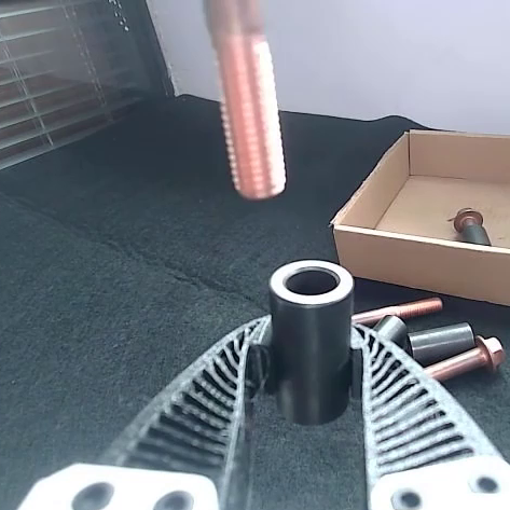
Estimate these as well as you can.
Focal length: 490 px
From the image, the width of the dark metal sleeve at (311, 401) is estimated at 1.9 cm.
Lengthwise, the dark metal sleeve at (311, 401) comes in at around 4.2 cm.
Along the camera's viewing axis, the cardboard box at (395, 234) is 30.1 cm out.
